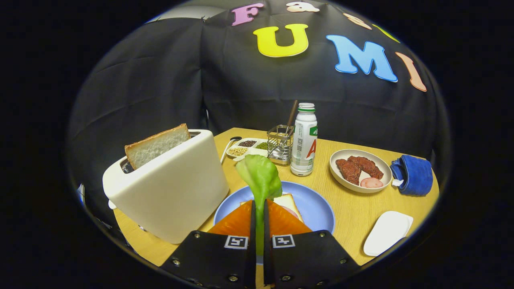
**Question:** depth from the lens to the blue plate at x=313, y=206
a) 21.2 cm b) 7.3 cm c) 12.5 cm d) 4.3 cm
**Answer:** a

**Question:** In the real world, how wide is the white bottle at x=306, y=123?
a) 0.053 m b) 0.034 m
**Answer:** a

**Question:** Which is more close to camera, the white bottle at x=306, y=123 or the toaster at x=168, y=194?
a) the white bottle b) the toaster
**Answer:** b

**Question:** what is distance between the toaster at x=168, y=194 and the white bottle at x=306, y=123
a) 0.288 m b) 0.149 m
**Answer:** a

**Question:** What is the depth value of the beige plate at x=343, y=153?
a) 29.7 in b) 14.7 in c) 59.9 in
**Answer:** b

